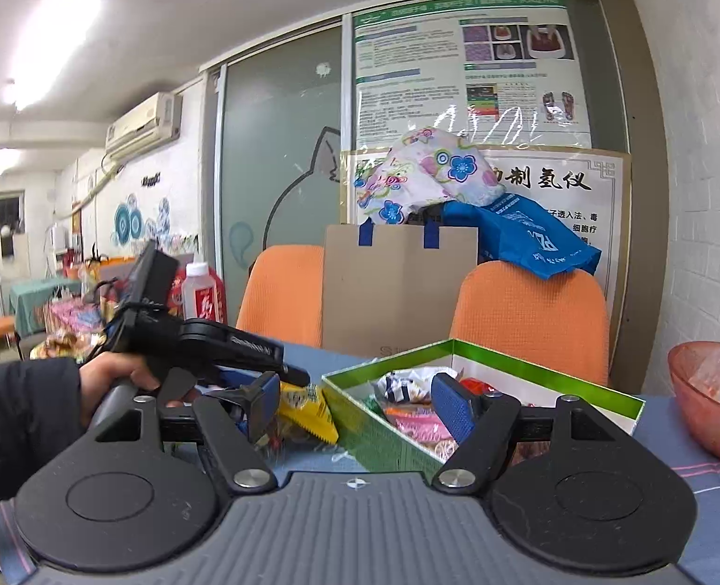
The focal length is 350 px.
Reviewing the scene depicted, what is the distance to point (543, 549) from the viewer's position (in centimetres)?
3.5

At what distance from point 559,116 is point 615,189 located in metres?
0.26

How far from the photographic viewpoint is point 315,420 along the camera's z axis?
0.31 m

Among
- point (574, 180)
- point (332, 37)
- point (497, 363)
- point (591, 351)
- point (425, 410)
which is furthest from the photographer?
point (332, 37)

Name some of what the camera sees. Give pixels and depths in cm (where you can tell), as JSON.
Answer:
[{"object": "yellow bag", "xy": [309, 409], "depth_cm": 31.9}, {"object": "green-rimmed open box", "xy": [519, 362], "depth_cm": 36.6}, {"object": "white pack", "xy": [402, 386], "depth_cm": 32.4}, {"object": "pink bowl", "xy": [700, 398]}]

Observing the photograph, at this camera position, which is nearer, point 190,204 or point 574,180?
point 574,180

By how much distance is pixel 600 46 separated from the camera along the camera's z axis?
657mm

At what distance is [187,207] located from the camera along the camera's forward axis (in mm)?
1612

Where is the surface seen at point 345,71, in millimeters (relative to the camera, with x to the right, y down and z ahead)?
(-50, -781, 1055)

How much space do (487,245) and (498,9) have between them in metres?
0.81

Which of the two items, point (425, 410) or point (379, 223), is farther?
point (379, 223)

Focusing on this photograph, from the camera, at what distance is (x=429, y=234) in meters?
0.83

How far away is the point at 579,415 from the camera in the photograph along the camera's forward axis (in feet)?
0.24

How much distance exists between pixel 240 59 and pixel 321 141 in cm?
65.6

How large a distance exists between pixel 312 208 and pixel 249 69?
75.4 centimetres

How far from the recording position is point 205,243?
1567 mm

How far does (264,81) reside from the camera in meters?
1.25

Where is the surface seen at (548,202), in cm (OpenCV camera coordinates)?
(53.6, -25.5, 86.4)
